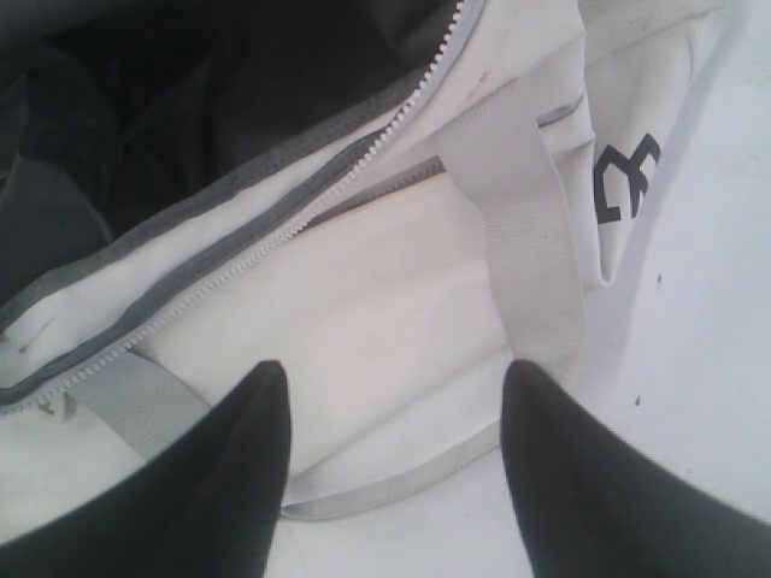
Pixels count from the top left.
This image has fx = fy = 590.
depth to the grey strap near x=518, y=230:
0.25 metres
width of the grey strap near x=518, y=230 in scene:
0.04 metres
